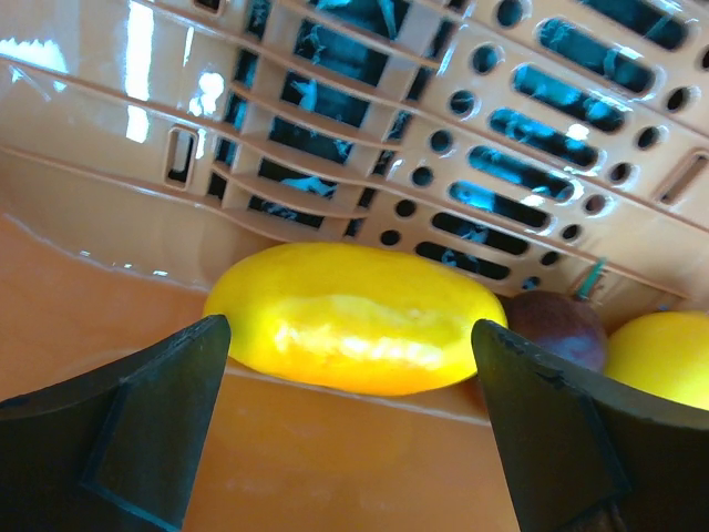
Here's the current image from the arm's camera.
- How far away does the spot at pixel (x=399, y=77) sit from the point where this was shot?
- 15.0 cm
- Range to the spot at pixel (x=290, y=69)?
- 14.7 cm
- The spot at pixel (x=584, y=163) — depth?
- 17.8 cm
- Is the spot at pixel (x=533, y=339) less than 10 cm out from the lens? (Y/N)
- N
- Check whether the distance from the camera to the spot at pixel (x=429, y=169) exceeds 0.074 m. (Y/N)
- Y
